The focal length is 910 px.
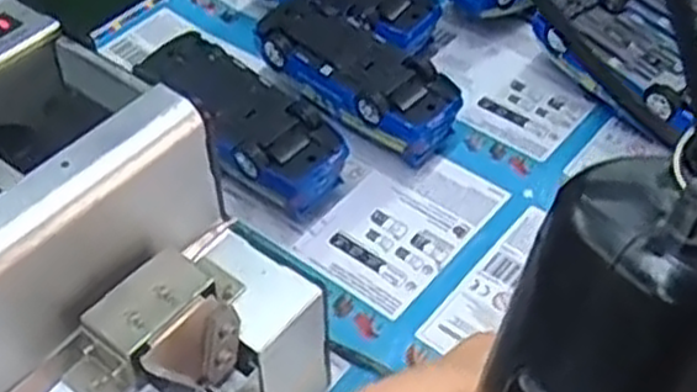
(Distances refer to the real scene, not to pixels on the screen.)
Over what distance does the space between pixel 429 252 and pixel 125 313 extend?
0.197m

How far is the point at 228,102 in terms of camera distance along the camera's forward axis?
1.633 feet

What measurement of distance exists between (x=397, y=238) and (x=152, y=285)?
0.596 ft

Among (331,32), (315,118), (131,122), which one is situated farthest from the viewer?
(331,32)

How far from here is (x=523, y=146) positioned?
0.533 meters

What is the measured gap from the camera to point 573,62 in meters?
0.545

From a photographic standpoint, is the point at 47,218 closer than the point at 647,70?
Yes

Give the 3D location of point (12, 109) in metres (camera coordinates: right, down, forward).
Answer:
(-0.144, -0.037, 0.385)

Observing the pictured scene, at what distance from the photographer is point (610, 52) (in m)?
0.532

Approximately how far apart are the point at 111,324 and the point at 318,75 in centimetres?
23.9

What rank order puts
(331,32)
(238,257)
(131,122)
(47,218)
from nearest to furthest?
(47,218) < (131,122) < (238,257) < (331,32)

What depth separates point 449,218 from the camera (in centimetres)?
49.1

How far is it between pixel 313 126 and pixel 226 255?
0.432ft

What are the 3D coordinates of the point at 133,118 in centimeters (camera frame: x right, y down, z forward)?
(-8.0, -2.9, 33.6)

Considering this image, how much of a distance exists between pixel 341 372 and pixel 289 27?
21.9 cm

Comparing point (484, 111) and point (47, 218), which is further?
point (484, 111)

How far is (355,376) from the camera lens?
42.4 centimetres

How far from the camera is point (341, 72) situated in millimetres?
515

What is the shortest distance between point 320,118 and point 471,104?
0.396 ft

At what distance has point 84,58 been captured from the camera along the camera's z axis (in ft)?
1.200

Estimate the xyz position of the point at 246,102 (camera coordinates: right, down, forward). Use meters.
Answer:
(-0.057, -0.052, 0.499)

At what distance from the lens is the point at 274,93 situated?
1.653ft
